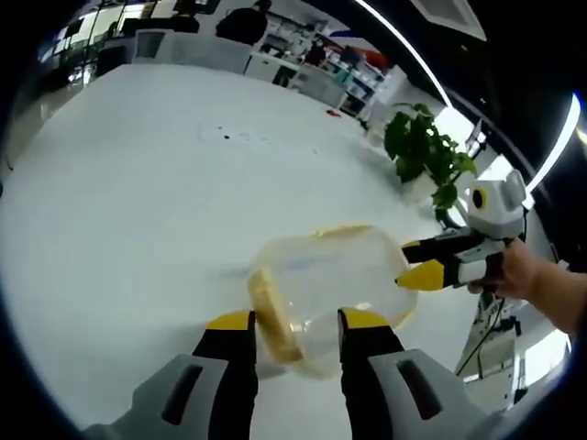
distance from camera to the green leafy potted plant at (424, 157) = 46.0 centimetres
depth reading for the broad white table at (137, 183) = 17.2 centimetres
point (233, 247) range from camera = 19.7 centimetres
distance from point (214, 126) to the broad white table at (137, 183) = 19.3 centimetres
Distance (point (173, 207), the green leafy potted plant at (424, 157)) = 60.0 centimetres
distance from camera to point (173, 207) = 18.5 centimetres
distance from camera to point (431, 169) = 47.4 centimetres
point (327, 54) distance from viewpoint = 304.7 centimetres
